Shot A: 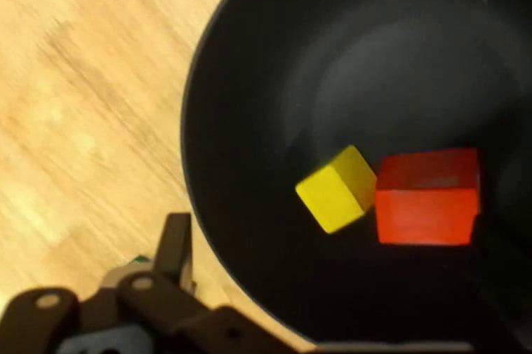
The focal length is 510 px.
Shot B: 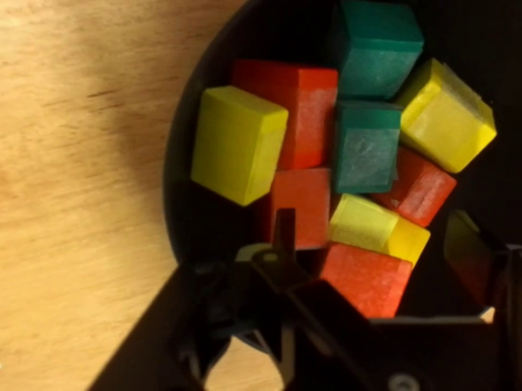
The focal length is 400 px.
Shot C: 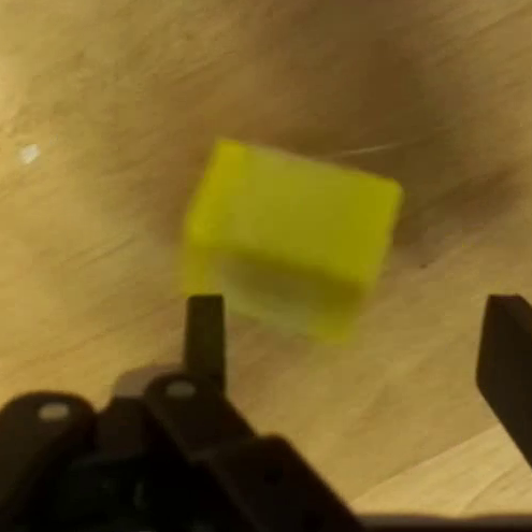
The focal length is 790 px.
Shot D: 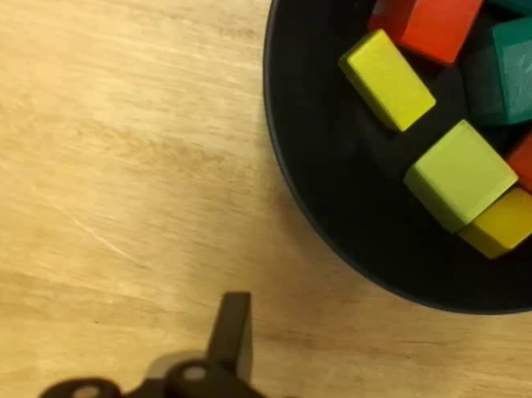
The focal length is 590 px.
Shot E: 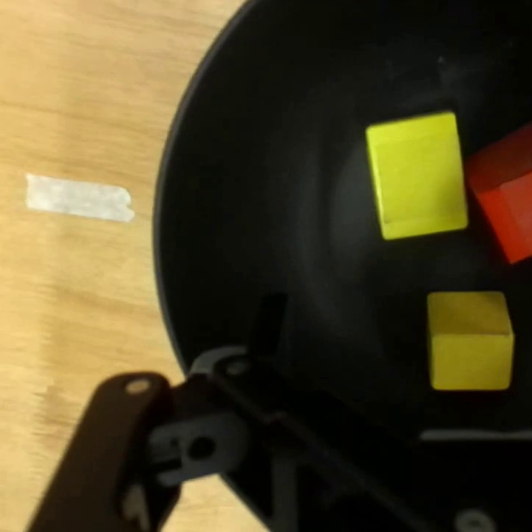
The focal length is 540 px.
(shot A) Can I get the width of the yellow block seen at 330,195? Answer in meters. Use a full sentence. The real-world width of the yellow block seen at 330,195 is close to 0.034 meters.
